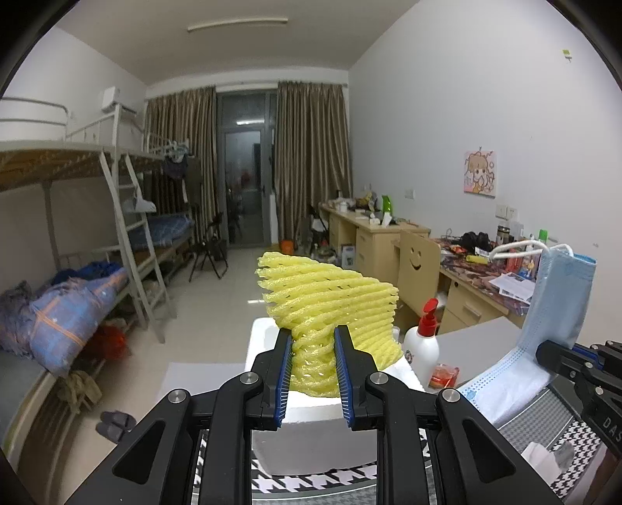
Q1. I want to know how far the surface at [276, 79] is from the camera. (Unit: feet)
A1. 9.3

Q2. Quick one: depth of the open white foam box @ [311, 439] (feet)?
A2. 0.6

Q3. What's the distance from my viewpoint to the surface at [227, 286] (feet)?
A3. 8.3

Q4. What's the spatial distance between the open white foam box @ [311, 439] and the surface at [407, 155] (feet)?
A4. 8.0

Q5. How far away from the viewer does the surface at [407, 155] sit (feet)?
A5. 6.7

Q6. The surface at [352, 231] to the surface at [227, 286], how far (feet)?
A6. 4.9

